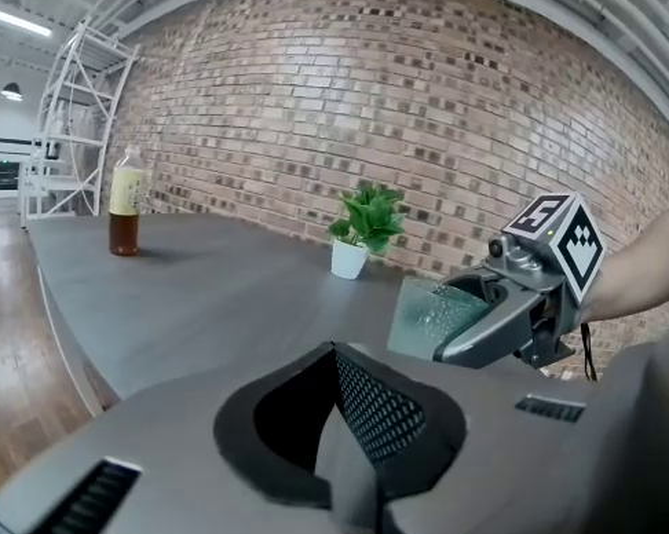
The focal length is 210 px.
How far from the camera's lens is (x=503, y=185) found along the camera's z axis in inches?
25.75

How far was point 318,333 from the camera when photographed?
0.315 metres

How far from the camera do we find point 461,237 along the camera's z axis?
74.6 cm

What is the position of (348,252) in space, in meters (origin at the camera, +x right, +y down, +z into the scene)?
(0.037, -0.037, 0.534)

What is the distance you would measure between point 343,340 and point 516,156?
3.171 ft

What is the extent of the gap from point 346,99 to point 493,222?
0.799 meters

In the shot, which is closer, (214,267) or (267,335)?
(267,335)

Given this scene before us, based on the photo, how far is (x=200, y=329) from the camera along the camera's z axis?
0.243 m

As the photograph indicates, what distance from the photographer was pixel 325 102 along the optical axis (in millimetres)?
711

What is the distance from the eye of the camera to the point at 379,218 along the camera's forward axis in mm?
493

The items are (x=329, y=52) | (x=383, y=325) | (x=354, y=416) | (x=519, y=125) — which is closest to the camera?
(x=354, y=416)

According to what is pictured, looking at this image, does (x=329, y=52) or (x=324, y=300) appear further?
(x=329, y=52)

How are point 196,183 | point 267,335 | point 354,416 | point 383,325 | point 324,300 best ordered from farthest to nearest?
1. point 196,183
2. point 324,300
3. point 383,325
4. point 267,335
5. point 354,416

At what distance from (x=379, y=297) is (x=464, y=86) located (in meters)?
0.924

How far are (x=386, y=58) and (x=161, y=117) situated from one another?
4.581ft

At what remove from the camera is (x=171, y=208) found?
3.341 ft

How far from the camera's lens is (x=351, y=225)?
0.530 m

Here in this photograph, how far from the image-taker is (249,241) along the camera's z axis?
0.660 m

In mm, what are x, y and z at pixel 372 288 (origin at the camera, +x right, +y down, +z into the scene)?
(102, 59, 560)

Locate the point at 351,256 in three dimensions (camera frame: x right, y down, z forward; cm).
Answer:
(4.5, -2.6, 53.9)

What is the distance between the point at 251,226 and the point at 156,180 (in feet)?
2.789

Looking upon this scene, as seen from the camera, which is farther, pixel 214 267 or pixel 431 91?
pixel 431 91

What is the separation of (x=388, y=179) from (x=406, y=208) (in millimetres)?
135
